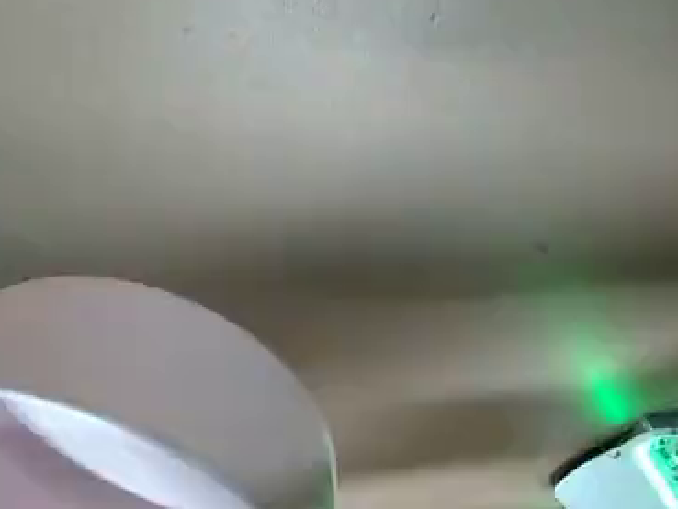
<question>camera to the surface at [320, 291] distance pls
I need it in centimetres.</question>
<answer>The surface at [320, 291] lies at roughly 39.6 centimeters from the camera.</answer>
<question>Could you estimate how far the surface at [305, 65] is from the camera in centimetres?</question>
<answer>The distance from the camera to the surface at [305, 65] is 28.5 centimeters.</answer>
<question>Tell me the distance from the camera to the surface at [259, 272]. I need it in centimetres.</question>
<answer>Along the camera's viewing axis, the surface at [259, 272] is 36.9 centimeters out.</answer>
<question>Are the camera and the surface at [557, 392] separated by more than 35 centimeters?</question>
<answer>Yes.</answer>
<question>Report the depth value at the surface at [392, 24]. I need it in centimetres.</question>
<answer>The estimated depth of the surface at [392, 24] from the camera is 28.3 centimeters.</answer>
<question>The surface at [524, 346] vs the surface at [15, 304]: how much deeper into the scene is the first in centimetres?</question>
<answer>With the surface at [15, 304] set to zero depth, the surface at [524, 346] sits at 37.4 centimeters.</answer>
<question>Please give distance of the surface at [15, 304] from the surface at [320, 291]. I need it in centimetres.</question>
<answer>distance from the surface at [15, 304] to the surface at [320, 291] is roughly 25.6 centimeters</answer>
